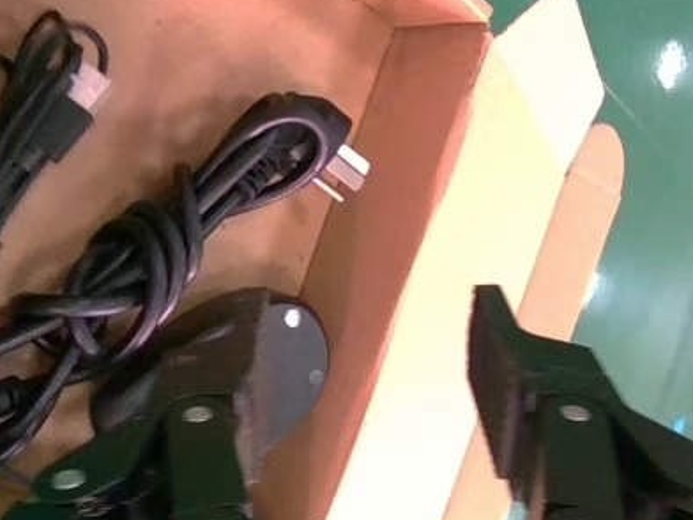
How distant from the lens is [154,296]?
0.26m

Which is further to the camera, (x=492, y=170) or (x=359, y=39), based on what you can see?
(x=492, y=170)

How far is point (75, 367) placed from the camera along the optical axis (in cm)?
26.1

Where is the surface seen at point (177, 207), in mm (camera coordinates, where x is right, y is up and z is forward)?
(-60, 18, 274)

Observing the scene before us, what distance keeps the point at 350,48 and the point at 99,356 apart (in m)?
0.16

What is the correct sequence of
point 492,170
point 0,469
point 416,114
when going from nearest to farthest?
point 0,469 < point 416,114 < point 492,170

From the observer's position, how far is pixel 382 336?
302mm

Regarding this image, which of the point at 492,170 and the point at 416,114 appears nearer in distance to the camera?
the point at 416,114

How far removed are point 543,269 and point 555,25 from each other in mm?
141

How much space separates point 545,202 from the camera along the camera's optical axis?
46.4 cm

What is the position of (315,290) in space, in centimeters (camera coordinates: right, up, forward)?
(-1.3, -1.4, 32.7)

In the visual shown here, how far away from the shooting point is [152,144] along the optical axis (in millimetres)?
277

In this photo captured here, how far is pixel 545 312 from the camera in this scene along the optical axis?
1.577 feet

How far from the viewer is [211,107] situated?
29.0 cm

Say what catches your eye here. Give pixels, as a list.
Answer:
- coiled power cord (121, 273)
- black mouse (255, 354)

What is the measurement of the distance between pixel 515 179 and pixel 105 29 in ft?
0.83

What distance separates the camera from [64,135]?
23.5 cm

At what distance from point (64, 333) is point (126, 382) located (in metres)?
0.03
